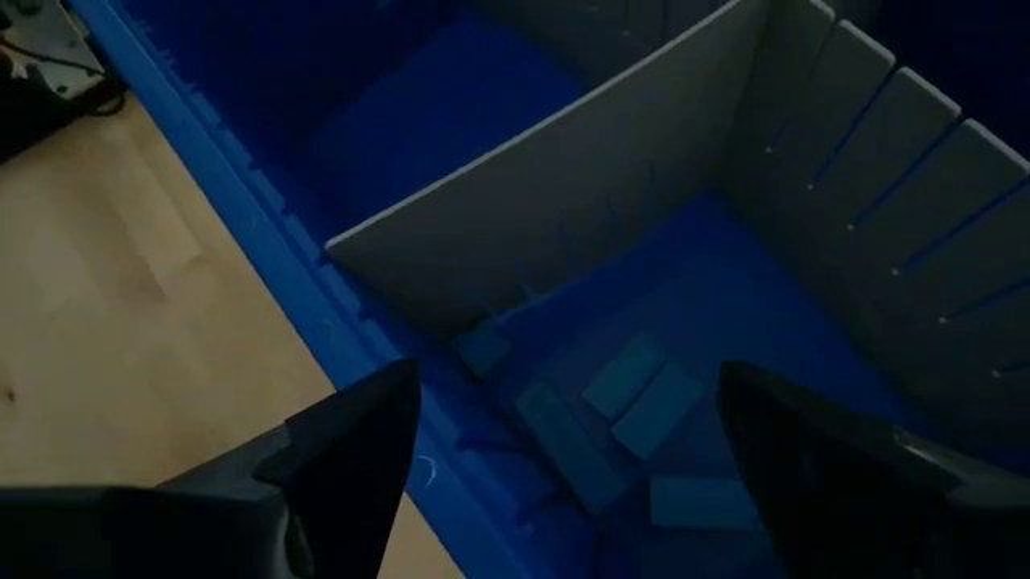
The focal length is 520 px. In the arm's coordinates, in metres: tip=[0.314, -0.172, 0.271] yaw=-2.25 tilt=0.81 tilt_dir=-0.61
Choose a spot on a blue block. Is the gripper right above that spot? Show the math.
Blue block: pixel (620, 380)
Spot straight below the gripper: (564, 489)
Offset right in the picture ≈ 0.041 m
Offset up in the picture ≈ 0.070 m
Picture right, in the arm's axes = (cos(yaw), sin(yaw)) = (cos(-2.25), sin(-2.25)) = (-0.628, -0.778)
Picture up, in the arm's axes = (-sin(yaw), cos(yaw)) = (0.778, -0.628)
Move = offset right · picture right + offset up · picture up = 0.041 · (-0.628, -0.778) + 0.070 · (0.778, -0.628) = (0.029, -0.076) m
New position = tip + move = (0.314, -0.172) + (0.029, -0.076) = (0.343, -0.248) m
Distance to move = √(0.029² + (-0.076)²) = 0.081 m
Lined up (within 0.02 m)? 0.081 ≥ 0.02, so no
